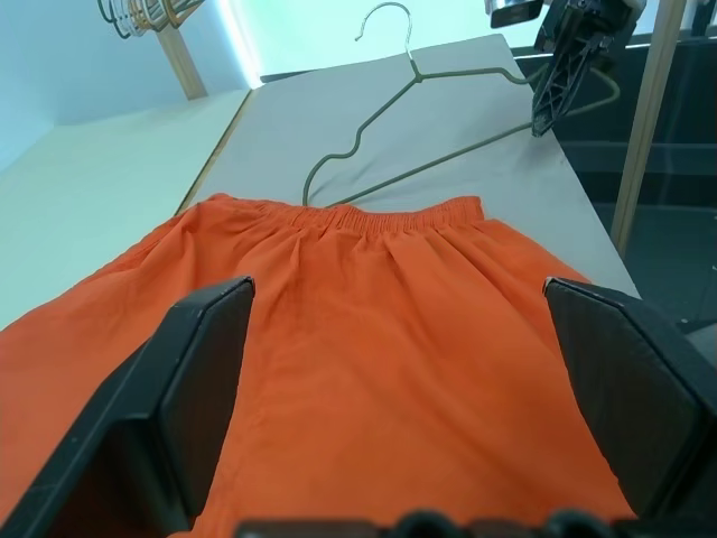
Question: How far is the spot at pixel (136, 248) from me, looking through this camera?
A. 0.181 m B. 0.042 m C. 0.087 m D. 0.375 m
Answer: D

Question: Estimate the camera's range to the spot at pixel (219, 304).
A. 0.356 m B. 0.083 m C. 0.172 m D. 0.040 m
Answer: B

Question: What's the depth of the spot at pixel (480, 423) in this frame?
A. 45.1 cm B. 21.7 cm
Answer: B

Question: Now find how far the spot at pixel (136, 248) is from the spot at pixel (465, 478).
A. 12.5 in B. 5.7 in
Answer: A

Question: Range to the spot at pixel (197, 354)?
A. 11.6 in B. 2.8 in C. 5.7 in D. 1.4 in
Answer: B

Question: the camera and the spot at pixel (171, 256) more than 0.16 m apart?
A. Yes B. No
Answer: A

